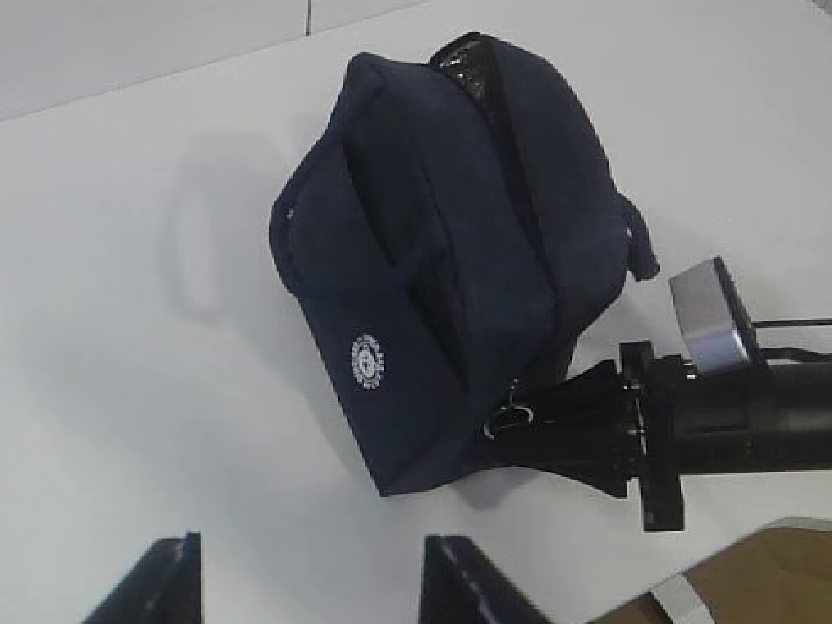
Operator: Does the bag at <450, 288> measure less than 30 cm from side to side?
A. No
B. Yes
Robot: B.
